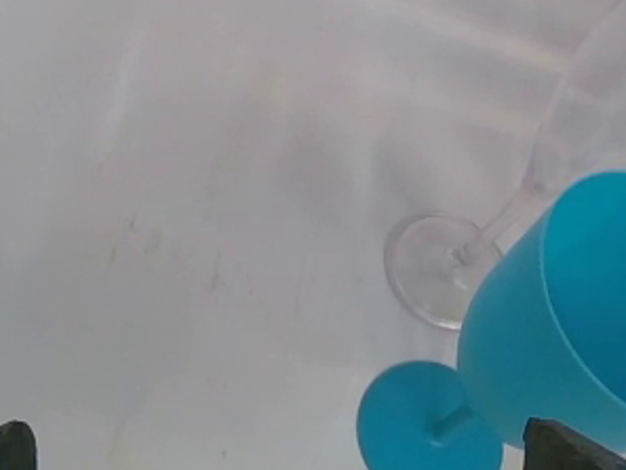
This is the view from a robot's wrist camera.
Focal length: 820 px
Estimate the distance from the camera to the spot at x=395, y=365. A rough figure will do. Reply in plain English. 40 centimeters, roughly.
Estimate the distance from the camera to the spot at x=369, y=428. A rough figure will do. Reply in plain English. 38 centimeters, roughly.
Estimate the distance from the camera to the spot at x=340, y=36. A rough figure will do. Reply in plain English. 49 centimeters, roughly.
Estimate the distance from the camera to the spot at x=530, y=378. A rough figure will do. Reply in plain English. 25 centimeters, roughly.
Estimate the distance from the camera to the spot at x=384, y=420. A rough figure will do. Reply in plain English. 38 centimeters, roughly.
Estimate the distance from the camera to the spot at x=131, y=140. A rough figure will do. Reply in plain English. 41 centimeters, roughly.
